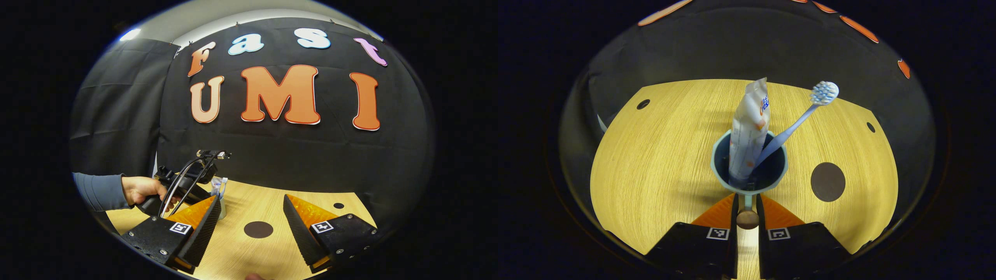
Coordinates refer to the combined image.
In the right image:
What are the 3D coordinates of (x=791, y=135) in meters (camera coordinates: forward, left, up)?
(0.294, -0.114, 0.019)

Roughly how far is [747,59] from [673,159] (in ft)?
1.232

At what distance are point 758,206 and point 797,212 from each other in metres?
0.137

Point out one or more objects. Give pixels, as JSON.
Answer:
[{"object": "cup", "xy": [772, 172]}]

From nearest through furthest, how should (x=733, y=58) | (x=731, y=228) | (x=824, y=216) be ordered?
(x=731, y=228) < (x=824, y=216) < (x=733, y=58)

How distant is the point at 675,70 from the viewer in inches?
12.89

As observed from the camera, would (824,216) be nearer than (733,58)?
Yes

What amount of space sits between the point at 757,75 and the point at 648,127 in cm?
39.0

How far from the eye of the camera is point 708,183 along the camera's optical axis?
8.64 inches

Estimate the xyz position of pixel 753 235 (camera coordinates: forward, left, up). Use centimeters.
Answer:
(16.5, -1.3, -18.9)

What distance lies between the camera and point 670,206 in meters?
0.183

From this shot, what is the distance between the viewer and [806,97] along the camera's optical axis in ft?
1.269

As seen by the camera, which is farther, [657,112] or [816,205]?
[657,112]

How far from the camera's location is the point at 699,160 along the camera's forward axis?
0.797 ft

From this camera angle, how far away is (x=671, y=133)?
0.271 metres

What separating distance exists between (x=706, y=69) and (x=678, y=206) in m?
0.456

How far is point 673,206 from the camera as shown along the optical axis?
184mm

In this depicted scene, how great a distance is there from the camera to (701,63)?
31.7 cm
